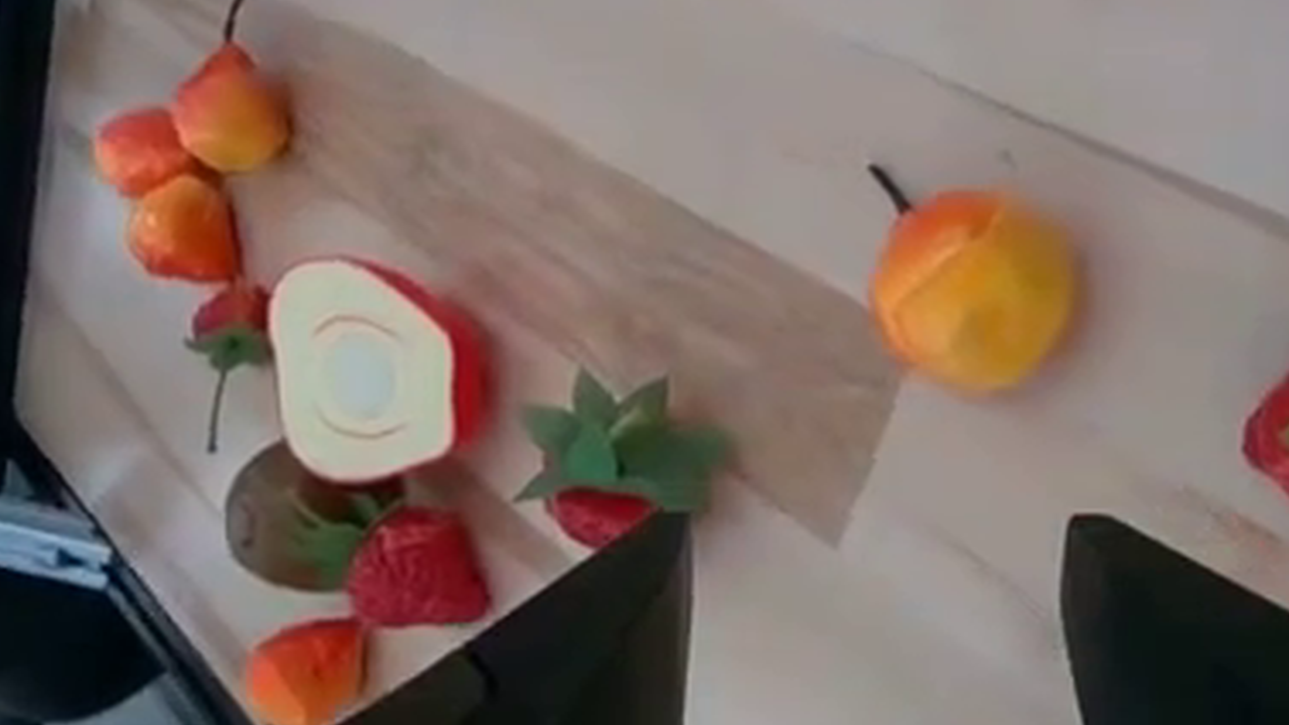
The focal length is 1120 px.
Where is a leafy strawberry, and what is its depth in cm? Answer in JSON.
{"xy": [230, 330], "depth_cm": 33.1}
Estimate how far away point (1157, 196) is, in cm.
17.5
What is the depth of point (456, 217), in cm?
28.5
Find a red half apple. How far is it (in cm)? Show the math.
Location: (374, 343)
Edge pixels: (368, 264), (393, 474)
Span in the image = √((393 - 368)² + (474 - 264)²) = 211 px
Actual span ≈ 5.1 cm
Distance from the camera = focal length · actual span / span in the image = 1120 · 5.1 / 211 = 27.1 cm
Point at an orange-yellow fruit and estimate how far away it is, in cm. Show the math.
Location: (972, 282)
Edge pixels: (885, 244), (1065, 334)
Span in the image = √((1065 - 885)² + (334 - 244)²) = 201 px
Actual span ≈ 3.1 cm
Distance from the camera = focal length · actual span / span in the image = 1120 · 3.1 / 201 = 17.3 cm
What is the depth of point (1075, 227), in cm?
18.4
